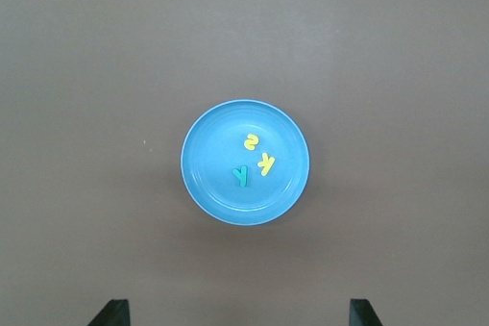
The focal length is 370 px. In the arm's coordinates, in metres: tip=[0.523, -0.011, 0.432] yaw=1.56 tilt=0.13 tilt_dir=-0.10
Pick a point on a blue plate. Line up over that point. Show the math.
Blue plate: pixel (245, 162)
Spot straight below the gripper: (261, 145)
Offset right in the image ≈ -0.025 m
Offset up in the image ≈ -0.026 m
Image right, in the arm's axes = (cos(yaw), sin(yaw)) = (cos(1.56), sin(1.56)) = (0.011, 1.000)
Image up, in the arm's axes = (-sin(yaw), cos(yaw)) = (-1.000, 0.011)
Move = offset right · image right + offset up · image up = -0.025 · (0.011, 1.000) + (-0.026) · (-1.000, 0.011) = (0.026, -0.025) m
Goal = tip + move = (0.523, -0.011) + (0.026, -0.025) = (0.549, -0.036) m
Length of the move = √(0.026² + (-0.025)²) = 0.036 m
Lined up to begin with (within 0.02 m)? 0.036 ≥ 0.02, so no
